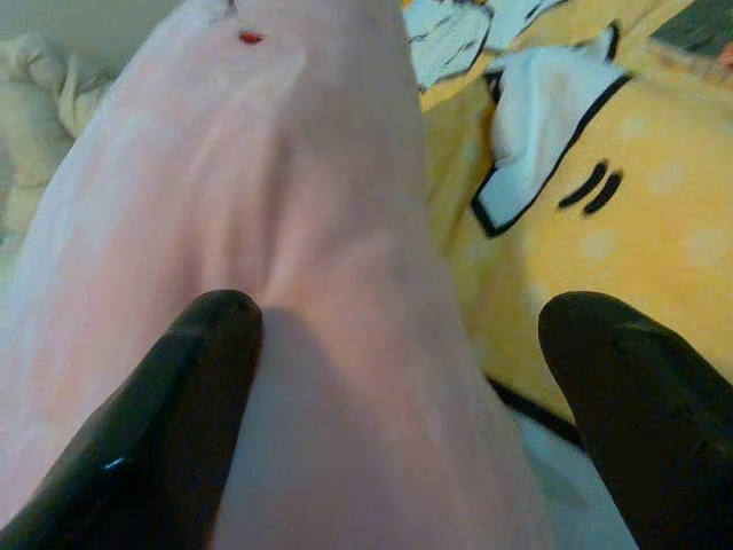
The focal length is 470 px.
The spot at pixel (569, 324) — depth?
[A] 3.5 inches
[B] 2.4 inches
A
I want to know how far the spot at pixel (536, 280) is from the camera.
[A] 7.2 inches
[B] 11.2 inches
A
Is the camera more than 1.6 inches away from the spot at pixel (286, 470)?
[A] Yes
[B] No
A
